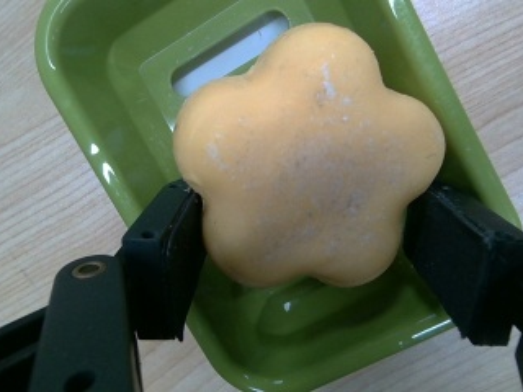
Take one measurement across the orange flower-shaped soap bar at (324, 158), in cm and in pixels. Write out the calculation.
Physical span ≈ 5.5 cm
Edge pixels: (204, 238), (412, 100)
Apparent span = sqrt((412 - 204)^2 + (238 - 100)^2) = 250 px
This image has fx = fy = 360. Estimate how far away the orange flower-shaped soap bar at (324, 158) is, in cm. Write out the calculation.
Distance from the camera = focal length * physical span / apparent span = 360 * 5.5 / 250 = 7.9 cm
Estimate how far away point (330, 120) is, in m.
0.072
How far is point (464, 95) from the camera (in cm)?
11.6
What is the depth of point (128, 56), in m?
0.116
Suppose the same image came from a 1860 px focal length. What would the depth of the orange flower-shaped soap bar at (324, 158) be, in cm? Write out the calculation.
Distance from the camera = focal length * physical span / apparent span = 1860 * 5.5 / 250 = 40.9 cm
